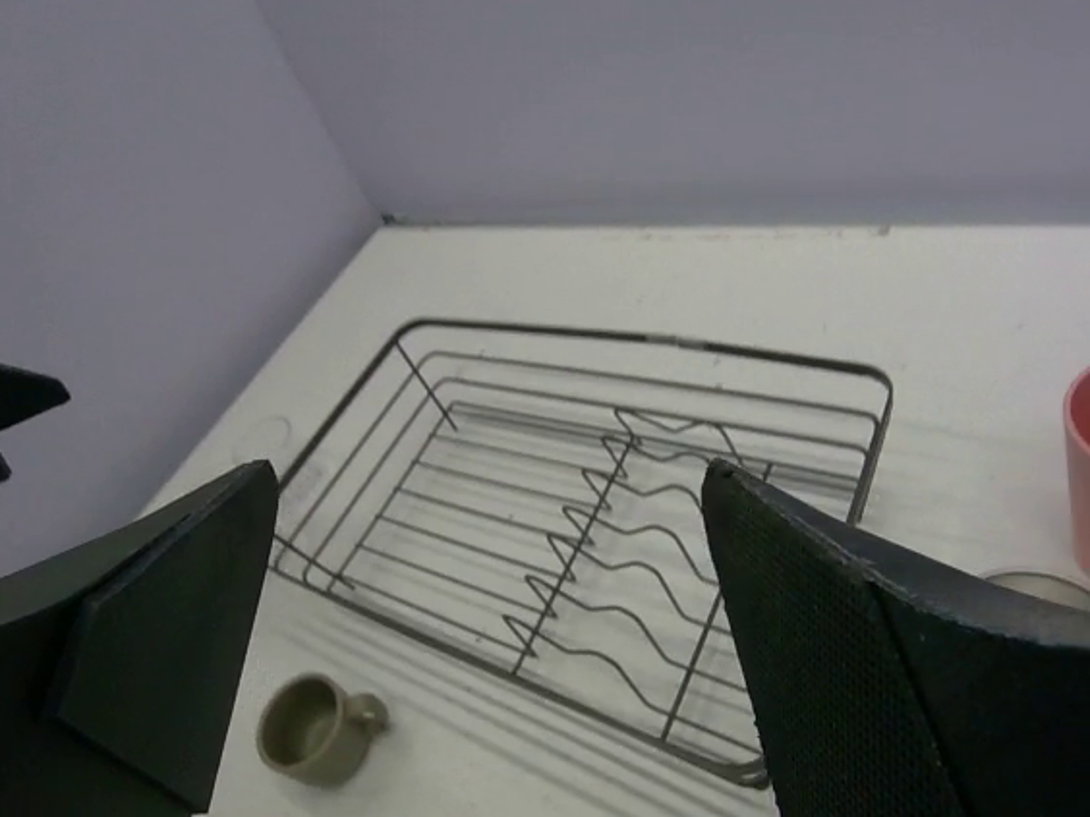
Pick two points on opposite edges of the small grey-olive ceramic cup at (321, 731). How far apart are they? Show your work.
Physical size ≈ 7.6 cm
Edge pixels: (267, 707), (366, 751)
Size in pixels = √((366 − 267)² + (751 − 707)²) = 108 px
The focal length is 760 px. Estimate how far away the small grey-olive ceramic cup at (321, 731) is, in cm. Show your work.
Depth = focal length × physical size / size in pixels = 760 × 7.6 / 108 = 53.5 cm
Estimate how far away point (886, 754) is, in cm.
7.9
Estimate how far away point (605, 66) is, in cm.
73.5
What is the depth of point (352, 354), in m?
0.873
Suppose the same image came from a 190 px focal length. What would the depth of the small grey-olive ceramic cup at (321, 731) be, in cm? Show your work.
Depth = focal length × physical size / size in pixels = 190 × 7.6 / 108 = 13.4 cm
